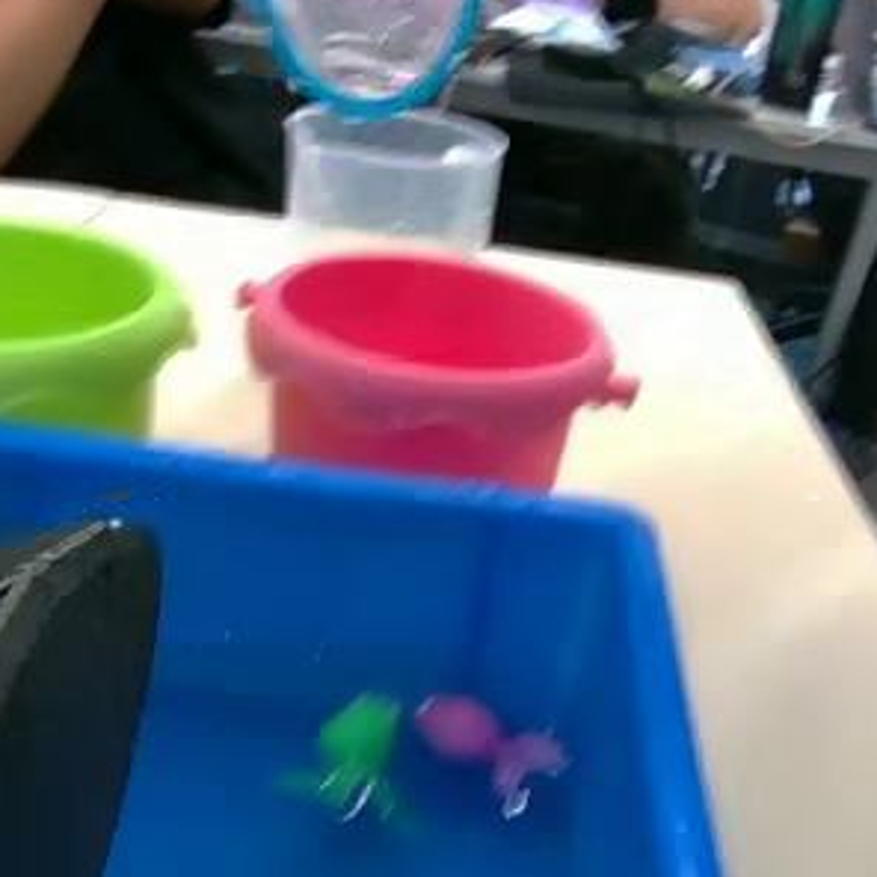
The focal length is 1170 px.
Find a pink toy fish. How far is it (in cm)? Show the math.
Pixel: (460, 730)
Endpoints: (441, 697), (529, 777)
Size in pixels = √((529 − 441)² + (777 − 697)²) = 119 px
True size ≈ 3.1 cm
Depth = focal length × true size ÷ size in pixels = 1170 × 3.1 ÷ 119 = 30.5 cm
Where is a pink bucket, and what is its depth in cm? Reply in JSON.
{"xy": [374, 365], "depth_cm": 32.9}
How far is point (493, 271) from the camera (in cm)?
41.2
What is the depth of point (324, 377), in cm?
33.2
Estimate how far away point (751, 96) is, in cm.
124.3
